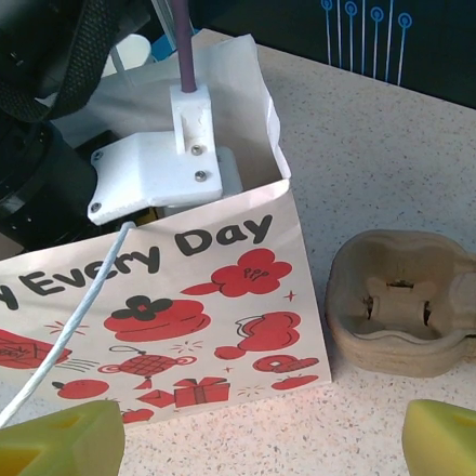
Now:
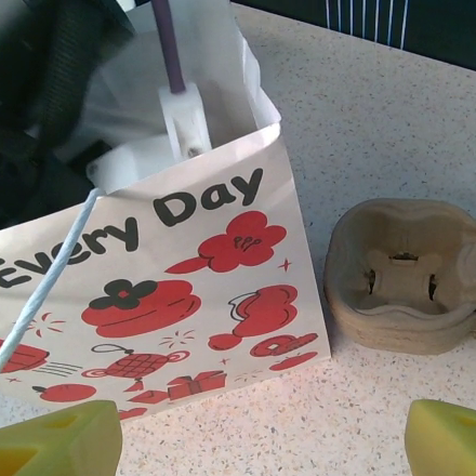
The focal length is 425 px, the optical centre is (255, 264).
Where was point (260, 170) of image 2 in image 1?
[270, 216]
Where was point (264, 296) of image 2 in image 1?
[269, 320]
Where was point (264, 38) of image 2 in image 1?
[269, 73]
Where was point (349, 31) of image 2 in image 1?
[349, 68]
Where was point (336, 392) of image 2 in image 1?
[337, 412]
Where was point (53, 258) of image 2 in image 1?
moved
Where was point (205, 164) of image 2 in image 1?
[222, 209]
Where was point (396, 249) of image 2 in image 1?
[393, 277]
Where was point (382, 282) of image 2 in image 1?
[380, 308]
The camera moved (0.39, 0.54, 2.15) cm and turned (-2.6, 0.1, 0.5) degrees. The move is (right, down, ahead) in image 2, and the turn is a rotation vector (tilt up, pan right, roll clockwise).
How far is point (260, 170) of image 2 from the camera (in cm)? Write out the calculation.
In image 1: (270, 216)
Lens distortion: small
With the camera's turn undone = (270, 216) rotated by (2.6, -0.1, -0.5) degrees = (269, 196)
Shift in y = 196 - 170 = 26 px
Pixels from centre = 196 - 264 = -68 px
Depth = (focal length * move down - pixels from centre * move ahead) / shift = (425 * 0.54 - (-68) * 2.15) / 26 = (229.5 - (-146.2)) / 26 = 375.7 / 26 = 14.4 cm
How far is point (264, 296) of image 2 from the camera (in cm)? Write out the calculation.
In image 1: (269, 320)
Lens distortion: small
With the camera's turn undone = (269, 320) rotated by (2.6, -0.1, -0.5) degrees = (269, 300)
Shift in x = 269 - 264 = 5 px, too small to triangulate
Depth: about 23.2 cm
